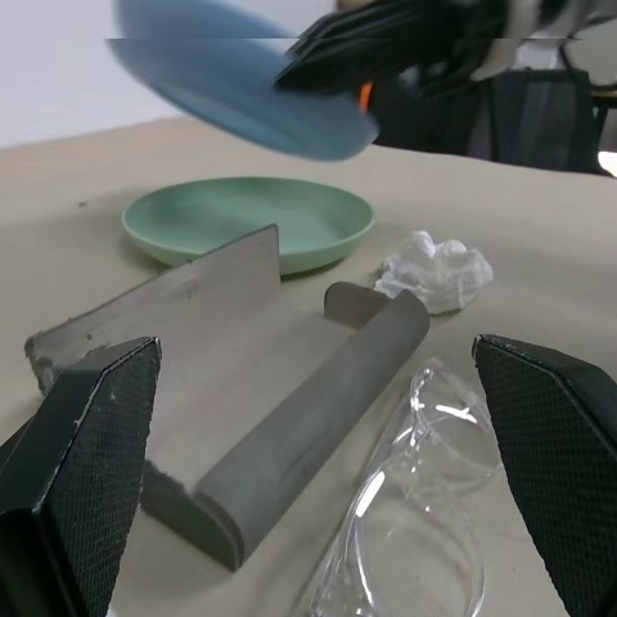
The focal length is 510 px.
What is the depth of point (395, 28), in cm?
23.2
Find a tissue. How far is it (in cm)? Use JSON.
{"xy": [446, 275], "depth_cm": 31.2}
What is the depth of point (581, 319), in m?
0.289
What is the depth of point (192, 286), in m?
0.238
